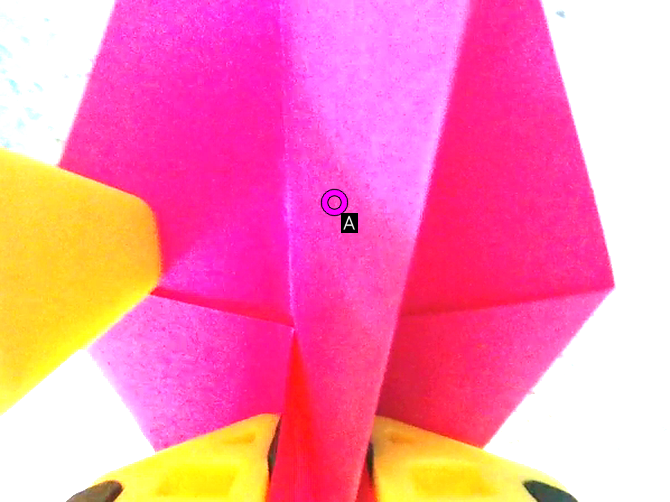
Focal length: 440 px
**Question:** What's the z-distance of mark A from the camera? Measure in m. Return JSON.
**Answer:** {"estimate_m": 0.07}

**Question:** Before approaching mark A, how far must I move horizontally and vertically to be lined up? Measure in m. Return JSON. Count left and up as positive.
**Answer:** {"left_m": 0.00, "up_m": 0.05}

